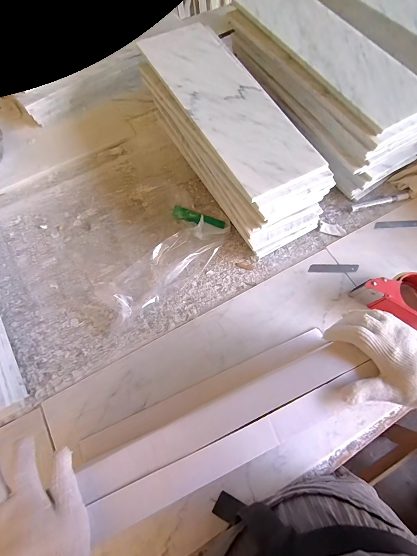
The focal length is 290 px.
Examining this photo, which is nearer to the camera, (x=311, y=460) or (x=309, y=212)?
(x=311, y=460)

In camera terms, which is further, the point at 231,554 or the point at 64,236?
the point at 64,236

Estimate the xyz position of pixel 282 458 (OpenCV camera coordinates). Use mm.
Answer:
(120, 295, 469)

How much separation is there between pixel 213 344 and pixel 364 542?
0.323 meters

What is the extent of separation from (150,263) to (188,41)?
0.474 metres

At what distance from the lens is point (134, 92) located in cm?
79.5

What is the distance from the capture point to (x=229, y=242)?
0.622 m

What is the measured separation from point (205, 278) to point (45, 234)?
1.196 feet

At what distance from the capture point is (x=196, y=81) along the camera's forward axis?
1.852 ft

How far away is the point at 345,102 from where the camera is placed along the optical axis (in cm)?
51.6

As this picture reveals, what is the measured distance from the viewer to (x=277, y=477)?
0.456 metres

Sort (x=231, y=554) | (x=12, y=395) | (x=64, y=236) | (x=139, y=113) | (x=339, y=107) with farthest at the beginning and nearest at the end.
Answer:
(x=139, y=113) > (x=64, y=236) > (x=339, y=107) > (x=12, y=395) > (x=231, y=554)

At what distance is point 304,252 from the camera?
2.004 feet

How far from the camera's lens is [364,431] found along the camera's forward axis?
1.598 ft

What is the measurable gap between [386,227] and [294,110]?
32.5 centimetres

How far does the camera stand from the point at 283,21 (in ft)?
1.972

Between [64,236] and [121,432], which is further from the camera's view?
[64,236]

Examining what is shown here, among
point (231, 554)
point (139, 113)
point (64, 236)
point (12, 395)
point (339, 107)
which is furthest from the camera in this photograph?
point (139, 113)

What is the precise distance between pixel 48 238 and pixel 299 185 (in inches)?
20.71

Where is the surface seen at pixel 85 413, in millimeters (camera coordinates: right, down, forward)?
(-206, 227, 480)

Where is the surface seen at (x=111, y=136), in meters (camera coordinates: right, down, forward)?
(-0.249, -0.365, 0.738)

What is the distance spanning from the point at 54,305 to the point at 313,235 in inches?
21.87

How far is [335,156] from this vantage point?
58.6 centimetres
